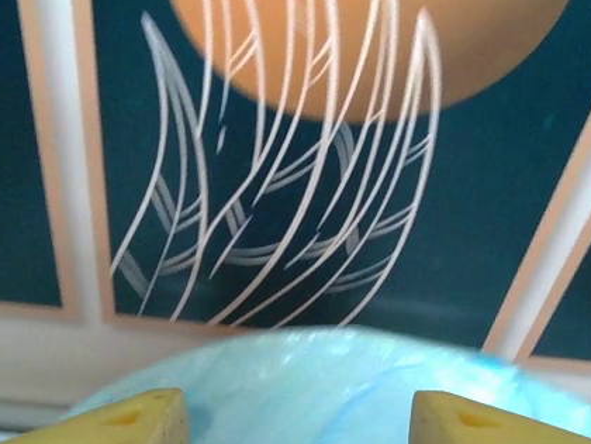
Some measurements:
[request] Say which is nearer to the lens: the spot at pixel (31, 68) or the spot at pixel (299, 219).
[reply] the spot at pixel (31, 68)
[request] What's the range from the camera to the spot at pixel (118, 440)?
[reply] 7.3 centimetres
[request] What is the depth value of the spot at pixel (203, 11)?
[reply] 31.4 centimetres
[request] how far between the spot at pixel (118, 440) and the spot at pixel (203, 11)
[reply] 28.4 centimetres
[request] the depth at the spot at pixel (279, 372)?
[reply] 21.5 centimetres
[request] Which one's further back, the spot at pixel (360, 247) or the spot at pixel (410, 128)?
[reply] the spot at pixel (360, 247)
